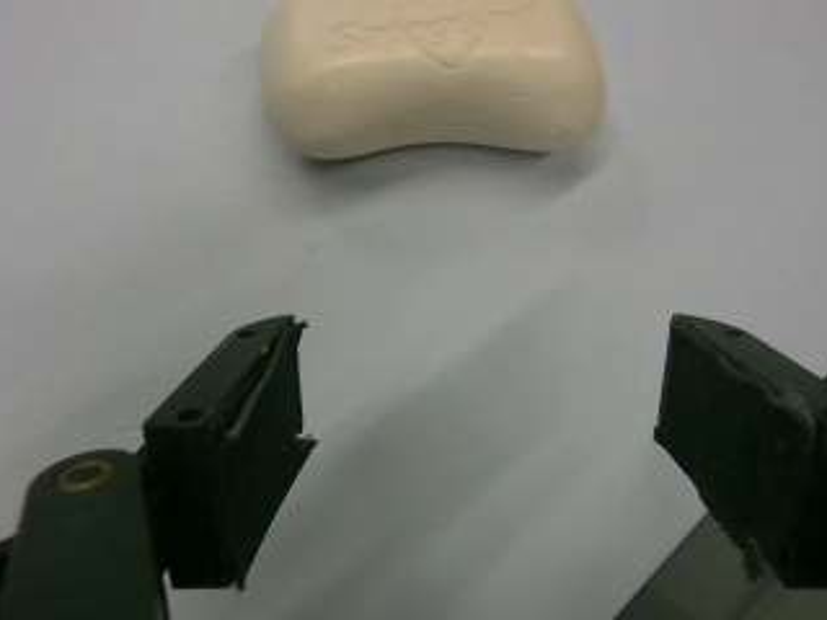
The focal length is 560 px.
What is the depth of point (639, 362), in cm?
14.7
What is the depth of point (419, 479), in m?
0.130
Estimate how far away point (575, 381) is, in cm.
14.3
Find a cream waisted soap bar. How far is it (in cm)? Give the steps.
Pixel: (394, 73)
Edges: (262, 80), (600, 80)
Size in pixels = 600 - 262 = 338 px
True size ~ 8.8 cm
Distance from the camera = focal length * true size / size in pixels = 560 * 8.8 / 338 = 14.6 cm
